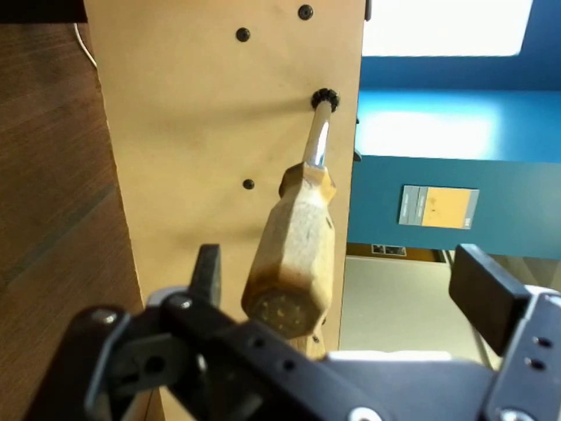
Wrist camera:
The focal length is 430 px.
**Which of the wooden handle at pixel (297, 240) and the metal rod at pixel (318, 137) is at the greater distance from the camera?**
The metal rod lies farther out.

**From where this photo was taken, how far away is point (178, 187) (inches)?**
It's roughly 21.6 in from the lens.

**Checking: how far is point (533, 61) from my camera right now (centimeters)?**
317.2 cm, roughly.

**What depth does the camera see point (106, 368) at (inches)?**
I'd say 3.5 in.

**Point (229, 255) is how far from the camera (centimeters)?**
I'd estimate 58.7 cm.

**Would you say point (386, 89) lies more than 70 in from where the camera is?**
yes

